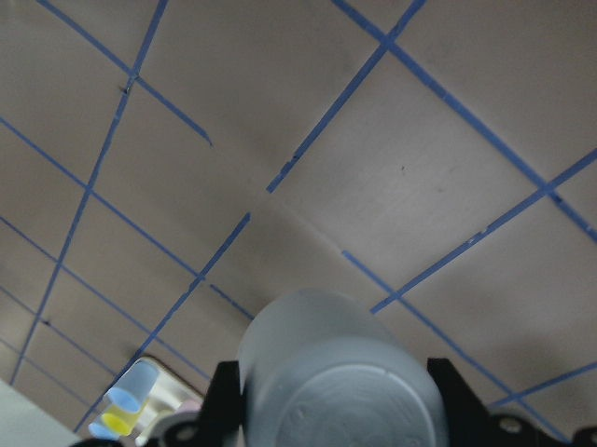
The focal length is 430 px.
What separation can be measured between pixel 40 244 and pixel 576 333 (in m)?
0.94

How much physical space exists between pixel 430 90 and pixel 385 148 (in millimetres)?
84

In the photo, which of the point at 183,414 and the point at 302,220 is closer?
the point at 183,414

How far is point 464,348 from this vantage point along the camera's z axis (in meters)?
0.64

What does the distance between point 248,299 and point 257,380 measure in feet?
2.01

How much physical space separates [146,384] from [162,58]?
0.69 metres

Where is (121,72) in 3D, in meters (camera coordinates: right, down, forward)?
(-0.248, -0.203, 0.585)

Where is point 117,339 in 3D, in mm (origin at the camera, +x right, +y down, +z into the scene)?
(-413, 263, 952)

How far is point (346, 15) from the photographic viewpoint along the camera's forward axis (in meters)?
0.46

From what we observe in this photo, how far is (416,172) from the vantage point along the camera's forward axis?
0.52 metres

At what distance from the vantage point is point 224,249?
0.70m

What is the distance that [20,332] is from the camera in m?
1.09

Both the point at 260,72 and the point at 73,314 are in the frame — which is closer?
the point at 260,72

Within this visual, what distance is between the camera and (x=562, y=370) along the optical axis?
1.981 feet

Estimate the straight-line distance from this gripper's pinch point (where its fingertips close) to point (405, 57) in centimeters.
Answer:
39.2

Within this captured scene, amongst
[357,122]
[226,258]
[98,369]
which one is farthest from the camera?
[98,369]

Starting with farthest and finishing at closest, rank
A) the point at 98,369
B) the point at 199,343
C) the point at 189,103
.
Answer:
the point at 98,369 → the point at 199,343 → the point at 189,103

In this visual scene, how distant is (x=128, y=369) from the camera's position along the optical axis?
1.00 meters

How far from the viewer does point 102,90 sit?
61.3 cm

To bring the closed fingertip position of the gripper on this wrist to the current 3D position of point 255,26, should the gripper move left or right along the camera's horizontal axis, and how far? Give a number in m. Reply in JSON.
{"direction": "left", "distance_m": 0.067}

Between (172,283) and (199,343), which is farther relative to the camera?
(199,343)

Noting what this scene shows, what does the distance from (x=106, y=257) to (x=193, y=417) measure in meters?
0.77

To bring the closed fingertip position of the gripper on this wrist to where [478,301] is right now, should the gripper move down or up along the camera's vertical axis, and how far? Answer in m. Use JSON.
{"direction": "down", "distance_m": 0.050}

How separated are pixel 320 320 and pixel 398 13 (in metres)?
0.39

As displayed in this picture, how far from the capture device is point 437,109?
0.48 meters

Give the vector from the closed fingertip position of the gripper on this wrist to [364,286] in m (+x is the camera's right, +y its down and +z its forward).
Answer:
(0.079, 0.038, 0.482)

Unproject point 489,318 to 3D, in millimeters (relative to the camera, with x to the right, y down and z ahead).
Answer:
(258, 137, 600)
